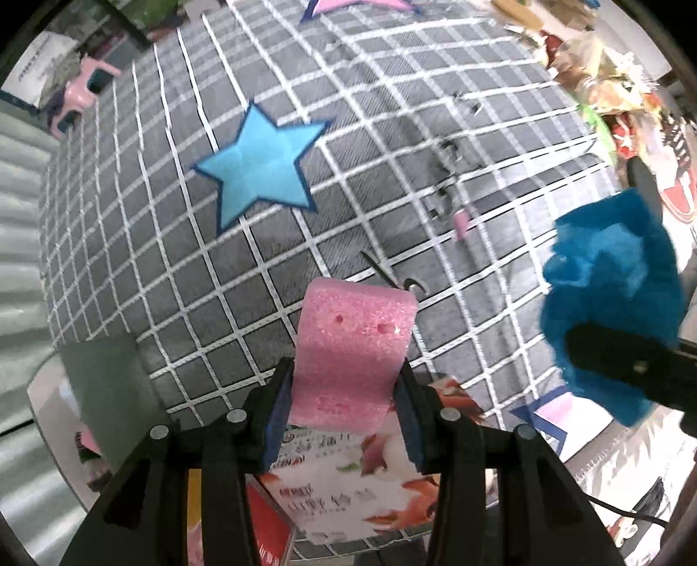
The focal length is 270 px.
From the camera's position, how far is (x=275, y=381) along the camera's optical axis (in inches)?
3.67

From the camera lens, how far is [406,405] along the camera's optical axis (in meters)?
0.09

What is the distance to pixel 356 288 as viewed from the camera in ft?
0.34

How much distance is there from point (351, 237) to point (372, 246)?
0.02 metres

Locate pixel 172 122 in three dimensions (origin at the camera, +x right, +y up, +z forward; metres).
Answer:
(-0.190, 0.180, 0.208)

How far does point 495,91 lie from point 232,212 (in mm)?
286

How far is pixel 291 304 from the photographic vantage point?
201 millimetres

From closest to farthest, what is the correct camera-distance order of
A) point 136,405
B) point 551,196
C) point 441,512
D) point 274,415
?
1. point 441,512
2. point 274,415
3. point 136,405
4. point 551,196

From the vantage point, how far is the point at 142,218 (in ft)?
0.68

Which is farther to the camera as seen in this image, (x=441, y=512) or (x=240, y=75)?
(x=240, y=75)

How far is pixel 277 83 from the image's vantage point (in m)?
0.20

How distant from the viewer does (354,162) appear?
0.20 meters

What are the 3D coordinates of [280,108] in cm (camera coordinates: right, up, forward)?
(-6.1, 16.2, 20.3)

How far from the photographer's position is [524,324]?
194 millimetres

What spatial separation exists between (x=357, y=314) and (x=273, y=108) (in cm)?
21.6

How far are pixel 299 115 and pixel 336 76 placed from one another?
0.06m

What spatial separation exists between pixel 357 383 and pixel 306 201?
14.9cm

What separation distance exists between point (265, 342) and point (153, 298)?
12.5cm

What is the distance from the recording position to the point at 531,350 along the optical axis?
19.3 cm

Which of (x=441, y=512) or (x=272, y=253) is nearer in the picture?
(x=441, y=512)

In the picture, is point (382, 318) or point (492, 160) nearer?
point (382, 318)

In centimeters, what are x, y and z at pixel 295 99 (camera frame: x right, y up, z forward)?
(-4.7, 17.0, 20.3)

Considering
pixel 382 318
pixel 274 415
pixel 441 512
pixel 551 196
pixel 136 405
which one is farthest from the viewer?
pixel 551 196
